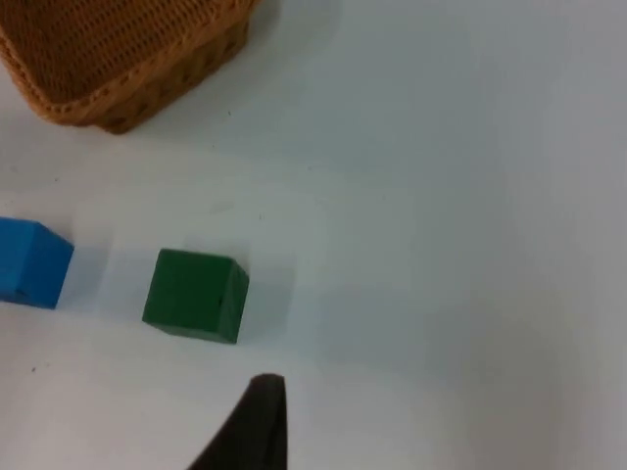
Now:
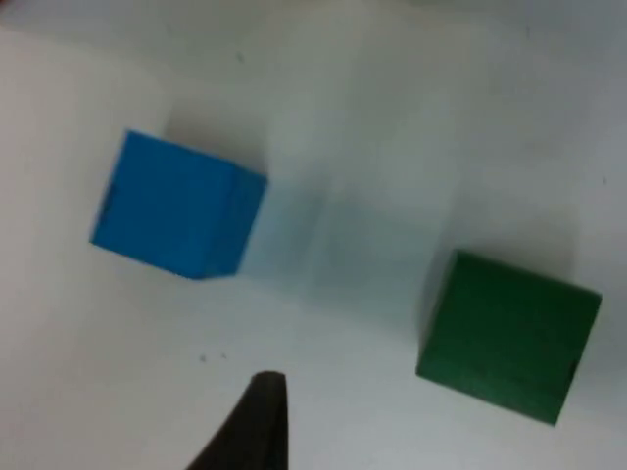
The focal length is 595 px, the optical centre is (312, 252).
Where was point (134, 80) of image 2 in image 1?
out of view
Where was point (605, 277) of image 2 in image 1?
[267, 271]
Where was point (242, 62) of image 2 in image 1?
[61, 185]
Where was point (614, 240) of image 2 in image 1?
[270, 250]
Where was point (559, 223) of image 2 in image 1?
[241, 246]
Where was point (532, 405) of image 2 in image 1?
[201, 323]
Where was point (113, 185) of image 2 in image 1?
out of view
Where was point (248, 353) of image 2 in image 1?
[61, 355]
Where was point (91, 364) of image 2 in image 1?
out of view
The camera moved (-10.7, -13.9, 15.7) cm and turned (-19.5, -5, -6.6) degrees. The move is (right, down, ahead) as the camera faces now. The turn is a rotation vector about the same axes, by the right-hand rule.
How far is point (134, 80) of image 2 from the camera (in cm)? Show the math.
In image 1: out of view, so can't triangulate
Depth by eye ≈ 29.1 cm
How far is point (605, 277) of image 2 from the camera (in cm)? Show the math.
In image 1: (267, 271)
Lens distortion: small
Without the rotation = (267, 271) rotated by (19.5, 5, 6.6) degrees = (329, 60)
Parallax in x = 329 − 605 = -276 px
Pixels from centre = 329 − 312 = 17 px
Depth = (focal length × move right − pixels from centre × move ahead) ÷ parallax = (595 × (-10.7) − 17 × 15.7) ÷ (-276) = (-6366.5 − 266.9) ÷ (-276) = -6633.4 ÷ (-276) = 24.0 cm
